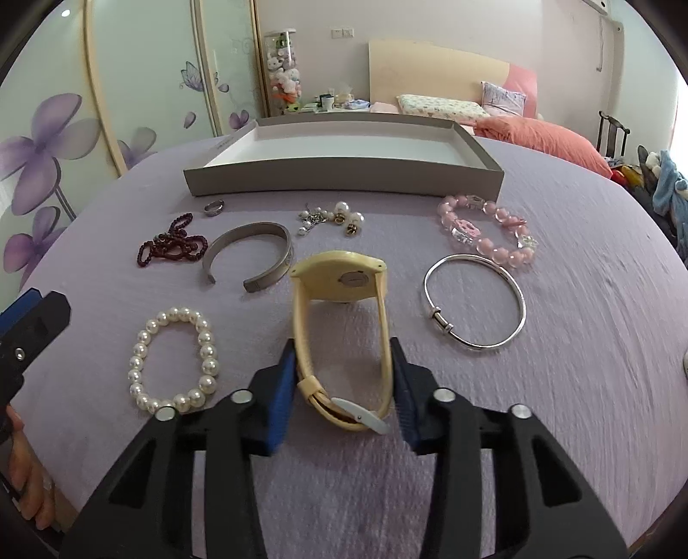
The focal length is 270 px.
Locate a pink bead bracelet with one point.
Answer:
[486, 234]

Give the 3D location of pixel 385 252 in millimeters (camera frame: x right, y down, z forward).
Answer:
(28, -18, 178)

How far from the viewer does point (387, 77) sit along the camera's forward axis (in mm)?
1616

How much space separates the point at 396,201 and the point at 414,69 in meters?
2.11

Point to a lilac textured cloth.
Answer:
[581,301]

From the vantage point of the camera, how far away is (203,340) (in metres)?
0.13

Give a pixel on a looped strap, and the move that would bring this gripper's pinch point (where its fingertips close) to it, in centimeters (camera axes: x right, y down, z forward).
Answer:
(340, 279), offset (-0.3, -3.6, -0.6)

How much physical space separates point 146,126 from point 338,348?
49.02 inches

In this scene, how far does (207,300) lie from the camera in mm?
156

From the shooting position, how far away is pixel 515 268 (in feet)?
0.54

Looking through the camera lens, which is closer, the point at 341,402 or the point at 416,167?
the point at 341,402

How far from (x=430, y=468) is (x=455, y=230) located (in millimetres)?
161

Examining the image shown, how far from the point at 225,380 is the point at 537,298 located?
197 millimetres

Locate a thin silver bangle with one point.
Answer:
(475, 303)

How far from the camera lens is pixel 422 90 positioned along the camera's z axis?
165.5 cm

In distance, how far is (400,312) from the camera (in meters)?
0.14

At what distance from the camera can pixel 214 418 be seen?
0.06 m

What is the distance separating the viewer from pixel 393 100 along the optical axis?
174.9cm

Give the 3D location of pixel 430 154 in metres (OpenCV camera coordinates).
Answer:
(0.112, -0.162, 0.304)

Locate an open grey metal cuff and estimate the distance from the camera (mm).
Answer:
[252,256], 183 mm

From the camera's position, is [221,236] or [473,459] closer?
[473,459]

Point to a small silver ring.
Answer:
[214,207]
